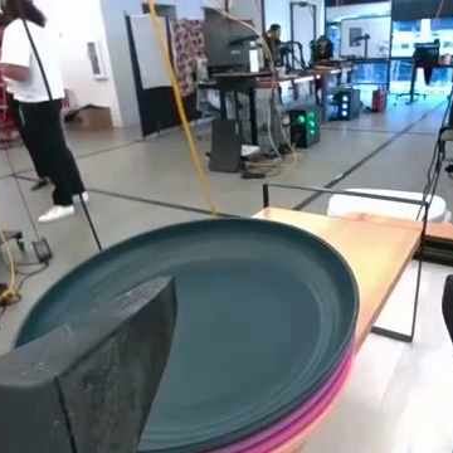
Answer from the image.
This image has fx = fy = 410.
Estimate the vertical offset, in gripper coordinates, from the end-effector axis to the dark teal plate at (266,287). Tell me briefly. The gripper should go 7.3 centimetres down.
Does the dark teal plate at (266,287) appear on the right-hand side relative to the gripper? no
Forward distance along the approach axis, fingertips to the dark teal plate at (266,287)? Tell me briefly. 14.5 centimetres or so.
